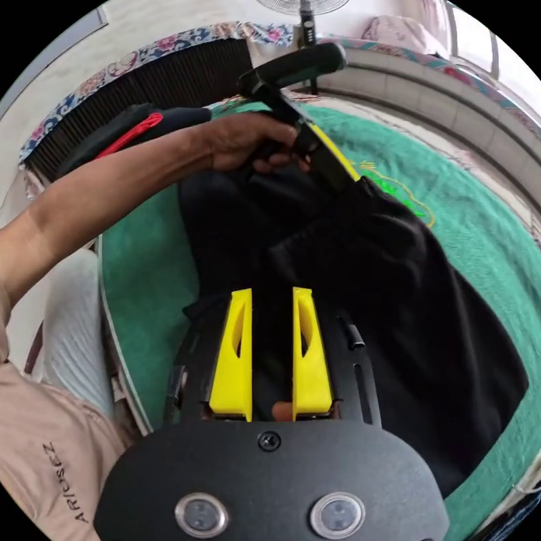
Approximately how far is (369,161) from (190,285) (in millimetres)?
397

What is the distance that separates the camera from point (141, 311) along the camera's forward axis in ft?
0.790

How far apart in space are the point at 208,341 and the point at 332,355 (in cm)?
5.6

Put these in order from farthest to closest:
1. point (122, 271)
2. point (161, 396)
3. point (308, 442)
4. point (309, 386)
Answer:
point (122, 271)
point (161, 396)
point (309, 386)
point (308, 442)

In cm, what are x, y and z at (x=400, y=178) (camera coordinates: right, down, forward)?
(23.7, -17.8, 28.9)

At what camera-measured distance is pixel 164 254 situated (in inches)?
11.22

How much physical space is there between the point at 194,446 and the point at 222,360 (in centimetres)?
3.8

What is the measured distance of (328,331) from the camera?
0.084 metres

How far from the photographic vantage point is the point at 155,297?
0.814 feet

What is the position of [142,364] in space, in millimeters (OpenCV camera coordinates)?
(-173, 120, 202)

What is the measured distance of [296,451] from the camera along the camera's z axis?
0.036 m

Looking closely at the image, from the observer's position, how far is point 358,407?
0.167 feet

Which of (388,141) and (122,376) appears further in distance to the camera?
(388,141)

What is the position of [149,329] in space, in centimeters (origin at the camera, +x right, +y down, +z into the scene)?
(-16.8, 7.6, 22.5)

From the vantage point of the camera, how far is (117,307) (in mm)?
254

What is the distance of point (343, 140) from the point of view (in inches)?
14.79

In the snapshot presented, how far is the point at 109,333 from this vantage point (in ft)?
0.762

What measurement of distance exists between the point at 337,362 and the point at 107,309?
0.364 m

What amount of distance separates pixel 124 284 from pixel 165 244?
100 millimetres

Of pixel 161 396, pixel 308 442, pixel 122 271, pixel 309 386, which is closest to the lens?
pixel 308 442

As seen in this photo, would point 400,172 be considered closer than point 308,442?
No
